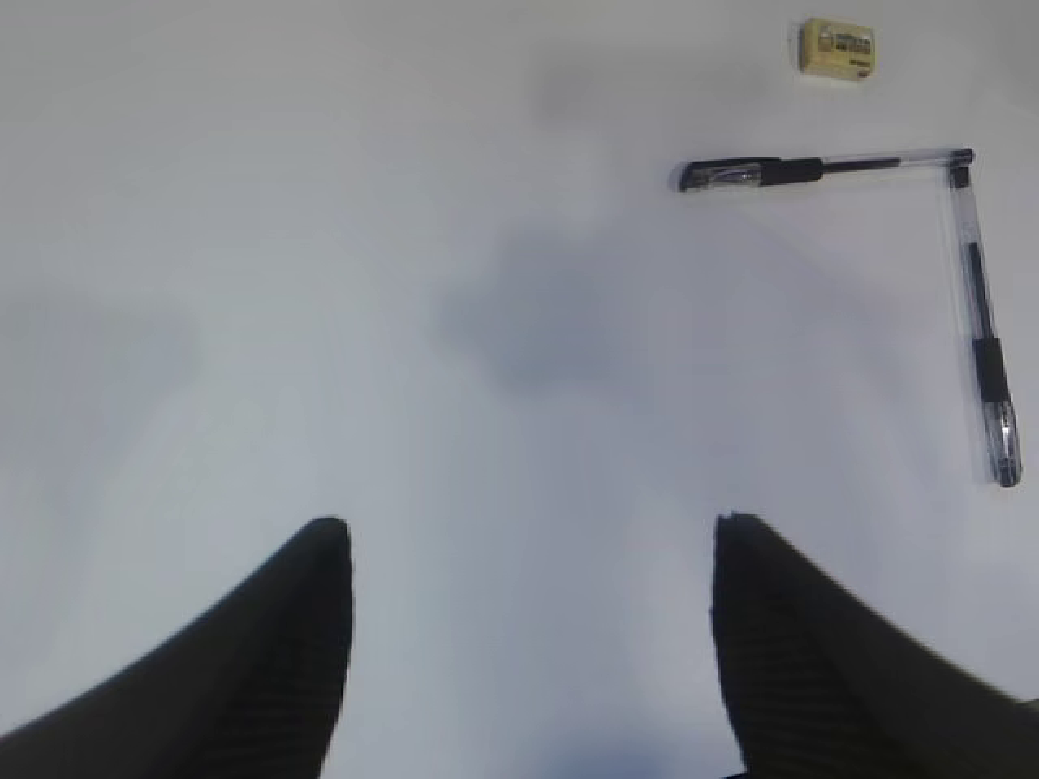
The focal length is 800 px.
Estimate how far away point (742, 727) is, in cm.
10.7
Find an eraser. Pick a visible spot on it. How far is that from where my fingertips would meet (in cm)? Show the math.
Where the fingertips would meet: pixel (534, 572), depth ~ 12.0 cm
Eraser: pixel (836, 46), depth ~ 36.9 cm
Ahead = object depth - fingertip depth = 36.9 - 12.0 = 24.9 cm
Right of the fingertips ~ 14.3 cm
Down from the fingertips ~ -17.7 cm
Straight-line distance = sqrt(ahead**2 + right**2 + down**2) = sqrt(24.9**2 + 14.3**2 + (-17.7)**2) = 33.7 cm
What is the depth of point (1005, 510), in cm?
36.8
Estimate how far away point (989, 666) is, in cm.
35.5
